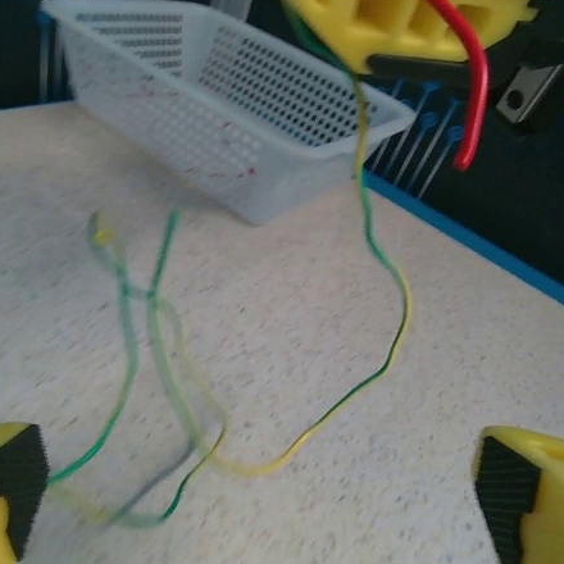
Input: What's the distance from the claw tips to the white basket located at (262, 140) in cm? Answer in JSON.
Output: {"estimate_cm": 32.3}
